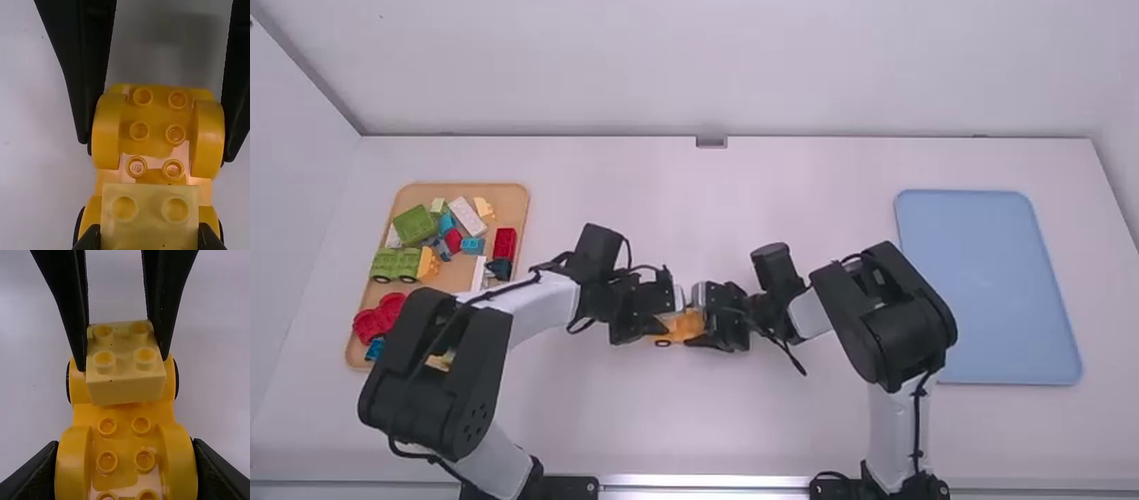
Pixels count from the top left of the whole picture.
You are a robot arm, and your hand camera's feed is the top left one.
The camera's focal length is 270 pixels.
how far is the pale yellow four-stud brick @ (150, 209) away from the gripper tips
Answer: approximately 15 millimeters
